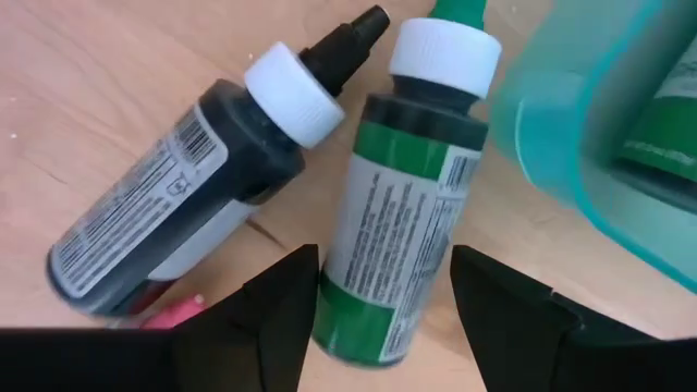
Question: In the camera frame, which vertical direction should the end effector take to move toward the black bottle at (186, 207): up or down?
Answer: Up.

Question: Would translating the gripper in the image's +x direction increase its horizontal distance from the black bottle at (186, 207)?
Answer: Yes.

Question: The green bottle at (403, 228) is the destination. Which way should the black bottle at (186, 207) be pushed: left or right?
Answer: Right.

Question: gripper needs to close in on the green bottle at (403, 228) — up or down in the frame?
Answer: Up.

